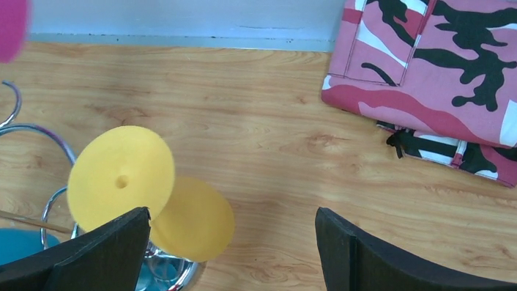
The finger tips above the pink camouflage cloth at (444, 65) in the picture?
No.

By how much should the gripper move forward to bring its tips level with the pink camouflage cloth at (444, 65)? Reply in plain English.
Something like 24.8 centimeters.

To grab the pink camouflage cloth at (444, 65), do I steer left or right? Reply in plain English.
Right, no doubt.

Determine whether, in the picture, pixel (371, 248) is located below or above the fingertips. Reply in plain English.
In the picture, pixel (371, 248) is below the fingertips.

